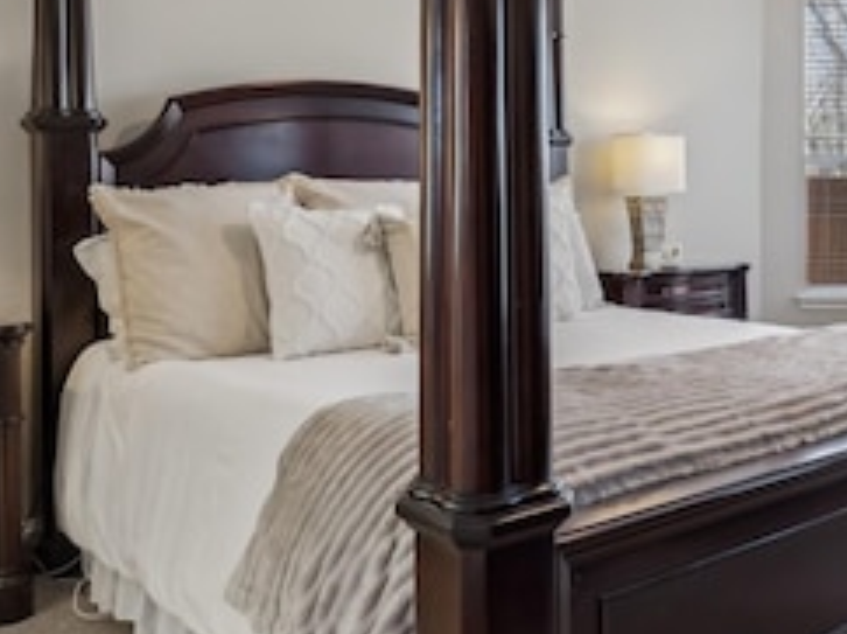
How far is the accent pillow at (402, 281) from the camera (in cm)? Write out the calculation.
Endpoints: (389, 207), (416, 342)
True size ≈ 40.2 cm
Apparent size = √((416 − 389)² + (342 − 207)²) = 138 px
Focal length ≈ 1050 px
Distance from the camera = focal length × true size ÷ apparent size = 1050 × 40.2 ÷ 138 = 305.9 cm
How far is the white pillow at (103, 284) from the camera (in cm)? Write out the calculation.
Endpoints: (82, 238), (120, 343)
True size ≈ 32.4 cm
Apparent size = √((120 − 82)² + (343 − 238)²) = 112 px
Distance from the camera = focal length × true size ÷ apparent size = 1050 × 32.4 ÷ 112 = 303.8 cm
